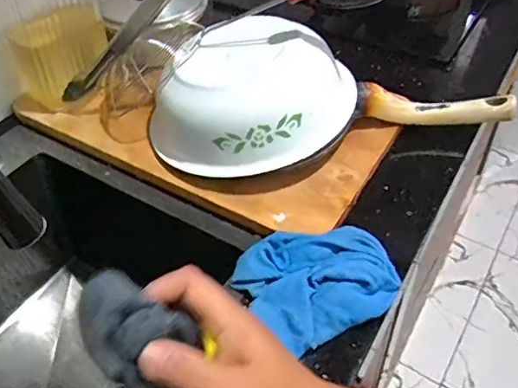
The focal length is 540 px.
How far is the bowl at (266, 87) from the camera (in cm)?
66.8
